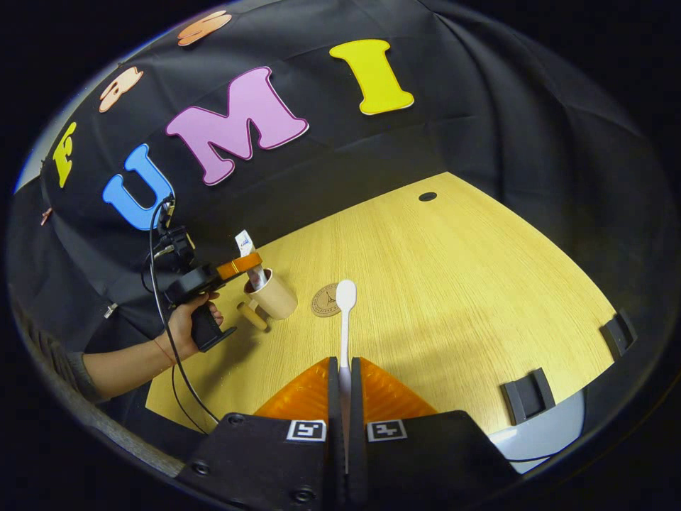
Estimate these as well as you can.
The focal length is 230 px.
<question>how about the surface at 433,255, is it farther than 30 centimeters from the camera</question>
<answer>yes</answer>
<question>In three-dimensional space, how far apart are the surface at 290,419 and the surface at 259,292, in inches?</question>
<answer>The estimated distance from the surface at 259,292 to the surface at 290,419 is 14.7 inches.</answer>
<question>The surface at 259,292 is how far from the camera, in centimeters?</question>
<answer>Measured from the camera, the surface at 259,292 is 41.8 centimeters away.</answer>
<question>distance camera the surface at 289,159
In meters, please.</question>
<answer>The surface at 289,159 appears at a camera distance of 0.601 meters.</answer>
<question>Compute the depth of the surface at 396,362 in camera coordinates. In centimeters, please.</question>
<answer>Seen from the camera, the surface at 396,362 lies at a depth of 28.1 centimeters.</answer>
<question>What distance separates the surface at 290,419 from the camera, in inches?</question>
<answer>The surface at 290,419 appears at a camera distance of 2.8 inches.</answer>
